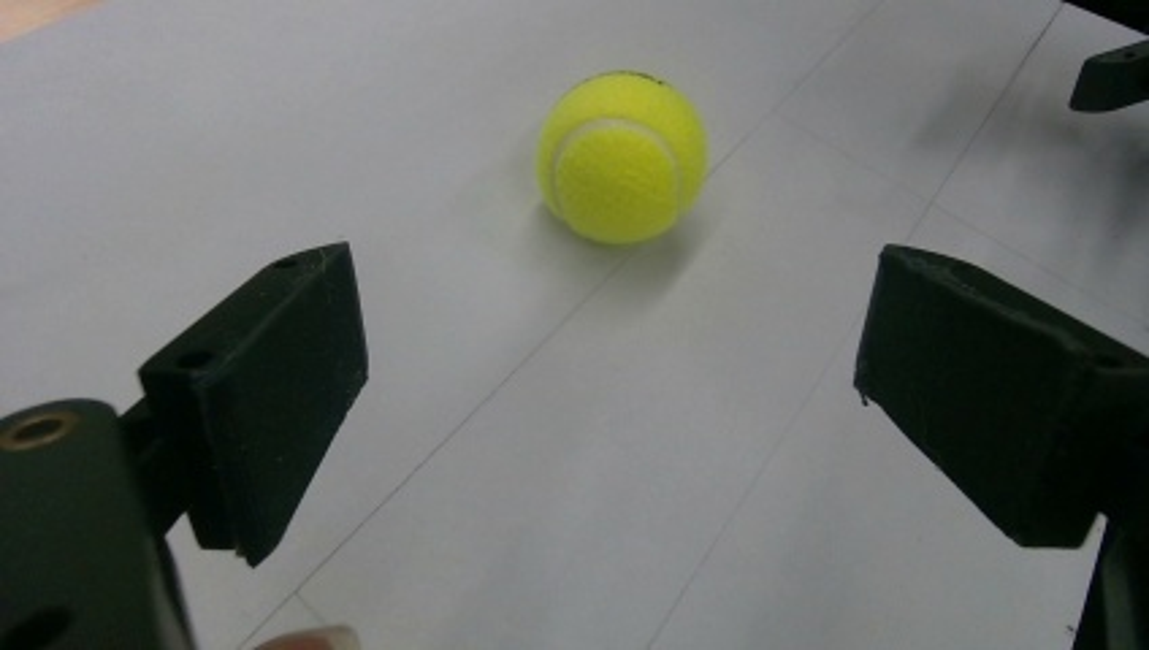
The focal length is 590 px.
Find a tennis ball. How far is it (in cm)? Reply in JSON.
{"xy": [619, 163], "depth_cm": 20.7}
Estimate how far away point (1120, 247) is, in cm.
29.0
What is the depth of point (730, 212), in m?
0.273
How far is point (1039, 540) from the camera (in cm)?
6.9
